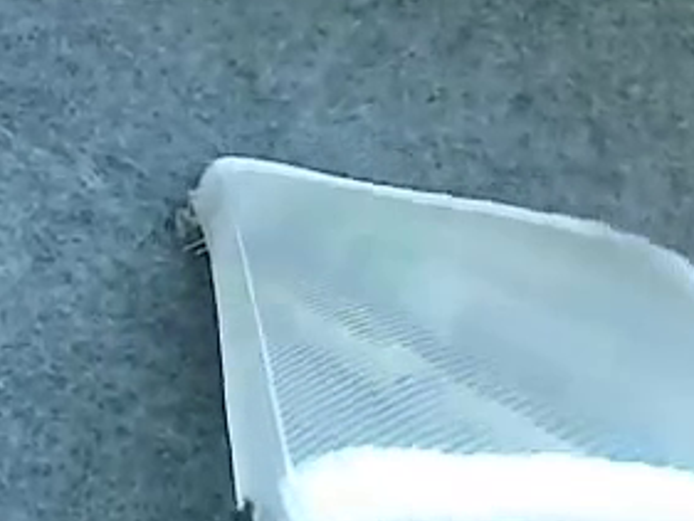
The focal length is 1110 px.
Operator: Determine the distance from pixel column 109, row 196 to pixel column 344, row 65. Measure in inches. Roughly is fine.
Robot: 3 in
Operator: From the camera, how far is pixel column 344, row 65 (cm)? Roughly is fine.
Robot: 31 cm
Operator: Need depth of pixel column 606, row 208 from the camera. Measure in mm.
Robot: 319 mm
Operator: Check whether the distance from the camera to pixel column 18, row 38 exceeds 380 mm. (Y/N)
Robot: N
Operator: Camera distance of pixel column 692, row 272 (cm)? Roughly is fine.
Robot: 30 cm
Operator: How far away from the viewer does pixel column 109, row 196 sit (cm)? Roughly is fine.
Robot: 29 cm
